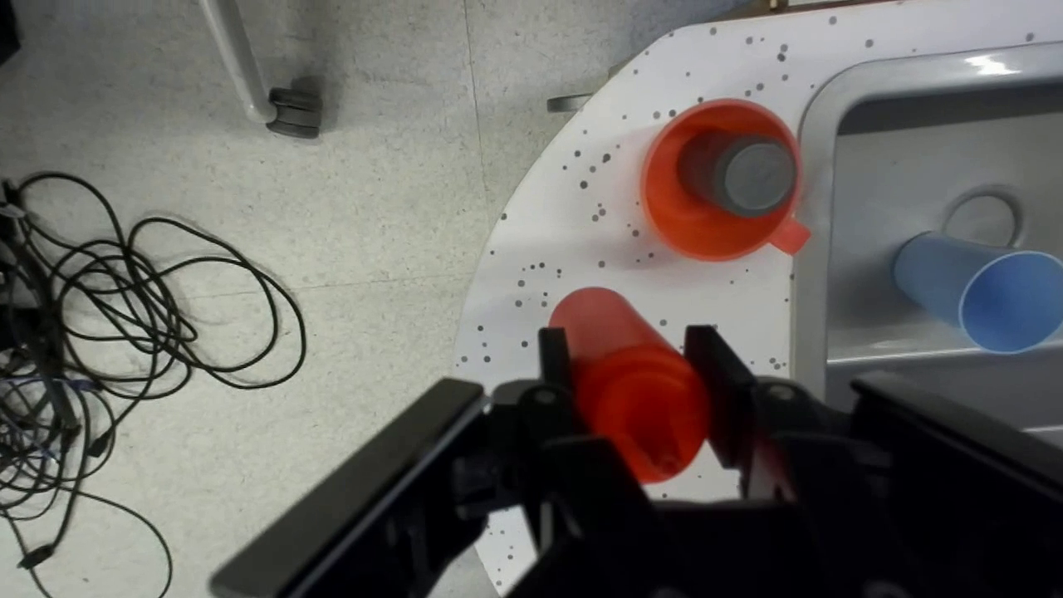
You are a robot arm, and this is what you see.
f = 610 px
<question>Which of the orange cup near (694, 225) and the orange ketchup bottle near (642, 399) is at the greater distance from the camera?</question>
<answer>The orange cup.</answer>
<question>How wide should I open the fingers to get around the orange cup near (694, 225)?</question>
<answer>5.3 centimetres.</answer>
